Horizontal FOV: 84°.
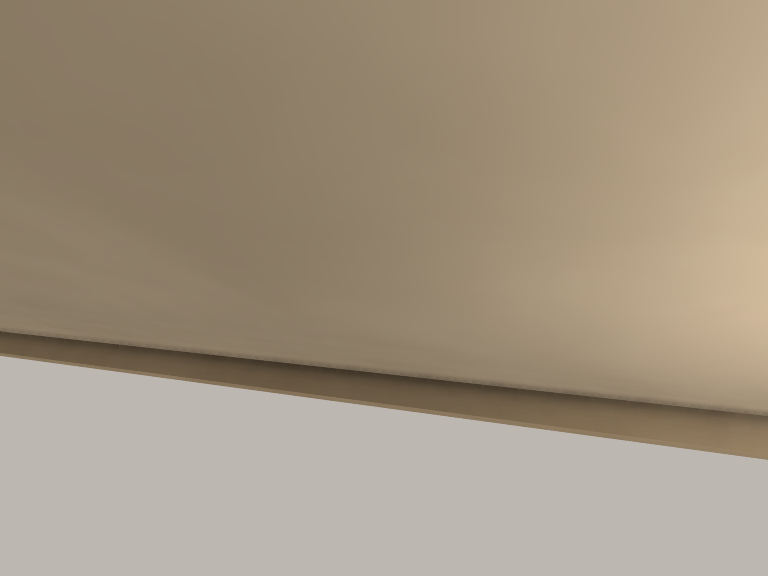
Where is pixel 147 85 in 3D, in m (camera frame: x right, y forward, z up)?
(-0.114, 0.204, 0.098)

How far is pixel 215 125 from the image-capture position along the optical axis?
0.730ft

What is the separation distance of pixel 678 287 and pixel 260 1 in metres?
0.307

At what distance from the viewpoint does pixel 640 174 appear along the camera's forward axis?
8.04 inches

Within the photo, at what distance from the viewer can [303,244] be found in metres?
0.332

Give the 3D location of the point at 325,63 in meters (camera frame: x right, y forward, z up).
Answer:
(-0.024, 0.176, 0.093)

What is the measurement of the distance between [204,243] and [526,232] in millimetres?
260

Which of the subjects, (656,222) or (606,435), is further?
(606,435)

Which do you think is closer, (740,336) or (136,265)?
(740,336)

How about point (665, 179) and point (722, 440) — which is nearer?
point (665, 179)

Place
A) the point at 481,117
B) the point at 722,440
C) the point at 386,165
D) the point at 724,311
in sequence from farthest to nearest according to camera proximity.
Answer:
1. the point at 722,440
2. the point at 724,311
3. the point at 386,165
4. the point at 481,117

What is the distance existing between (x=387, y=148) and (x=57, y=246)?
1.283 ft

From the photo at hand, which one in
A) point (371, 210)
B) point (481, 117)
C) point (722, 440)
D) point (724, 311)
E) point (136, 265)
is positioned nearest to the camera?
point (481, 117)

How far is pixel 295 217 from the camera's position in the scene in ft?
0.970

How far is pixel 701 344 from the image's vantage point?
0.383 meters

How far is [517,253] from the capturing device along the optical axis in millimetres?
291

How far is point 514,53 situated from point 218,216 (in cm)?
23.3

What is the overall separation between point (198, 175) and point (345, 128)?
0.377ft

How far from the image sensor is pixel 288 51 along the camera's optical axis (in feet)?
0.571

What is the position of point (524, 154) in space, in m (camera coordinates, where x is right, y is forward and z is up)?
(0.068, 0.205, 0.064)

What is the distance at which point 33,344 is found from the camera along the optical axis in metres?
0.972

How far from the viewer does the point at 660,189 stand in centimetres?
21.1

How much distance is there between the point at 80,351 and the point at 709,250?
3.619ft
